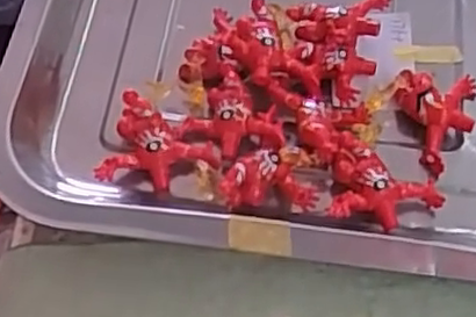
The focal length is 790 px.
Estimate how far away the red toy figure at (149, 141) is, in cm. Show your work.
Endpoints: (116, 124), (220, 163)
True size ≈ 4.6 cm
Apparent size = sqrt((220 - 116)^2 + (163 - 124)^2) = 111 px
Distance = focal length * true size / apparent size = 790 * 4.6 / 111 = 32.7 cm
